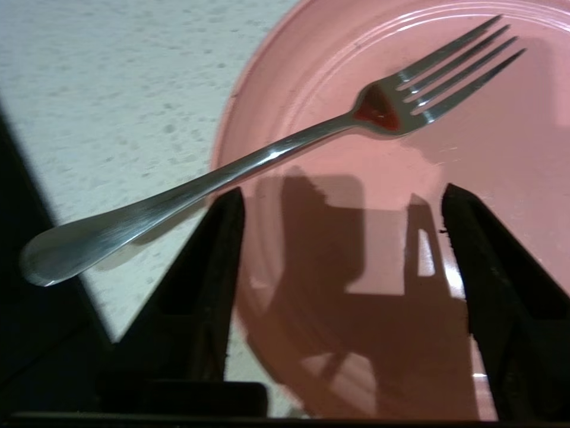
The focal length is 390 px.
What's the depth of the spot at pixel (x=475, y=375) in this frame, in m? 0.134
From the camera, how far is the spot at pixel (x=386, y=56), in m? 0.153
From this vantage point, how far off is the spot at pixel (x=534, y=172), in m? 0.134
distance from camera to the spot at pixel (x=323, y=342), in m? 0.146
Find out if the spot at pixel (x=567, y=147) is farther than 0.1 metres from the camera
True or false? true
